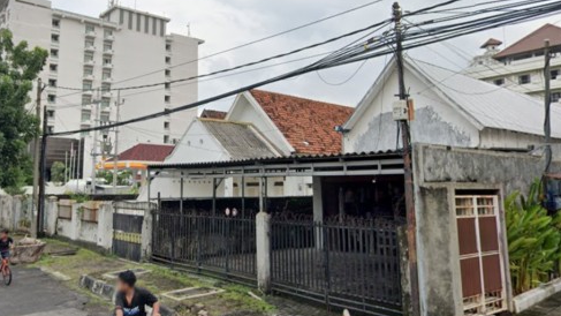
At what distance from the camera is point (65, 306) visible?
9.37 meters

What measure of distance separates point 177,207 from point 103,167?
28.9 meters

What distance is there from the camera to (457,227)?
619 centimetres

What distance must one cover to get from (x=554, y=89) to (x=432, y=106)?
3684cm

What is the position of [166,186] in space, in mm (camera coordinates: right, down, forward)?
(-5508, 1403, 21927)

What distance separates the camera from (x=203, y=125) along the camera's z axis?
19881 mm

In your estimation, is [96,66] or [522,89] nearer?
[522,89]

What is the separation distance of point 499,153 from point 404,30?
12.8 ft

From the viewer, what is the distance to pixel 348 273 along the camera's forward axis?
755cm

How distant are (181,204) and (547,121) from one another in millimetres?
10828

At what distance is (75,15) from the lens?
194 feet

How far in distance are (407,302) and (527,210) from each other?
372cm

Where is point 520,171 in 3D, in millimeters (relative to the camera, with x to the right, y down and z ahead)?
(5576, 309, 9654)

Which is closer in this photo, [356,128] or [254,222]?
[254,222]

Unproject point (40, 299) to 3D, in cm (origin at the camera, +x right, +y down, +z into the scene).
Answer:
(-528, 315, 1008)

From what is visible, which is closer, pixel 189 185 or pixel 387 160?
pixel 387 160

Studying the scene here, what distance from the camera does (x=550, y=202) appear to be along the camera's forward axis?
978 centimetres

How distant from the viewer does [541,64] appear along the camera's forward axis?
4163 centimetres

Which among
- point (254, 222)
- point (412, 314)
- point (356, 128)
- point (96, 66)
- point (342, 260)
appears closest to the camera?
point (412, 314)

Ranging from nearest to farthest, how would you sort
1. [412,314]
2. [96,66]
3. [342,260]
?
[412,314] → [342,260] → [96,66]

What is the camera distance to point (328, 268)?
7.95m

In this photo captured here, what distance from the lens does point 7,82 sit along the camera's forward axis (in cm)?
1871

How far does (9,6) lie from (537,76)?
198 feet
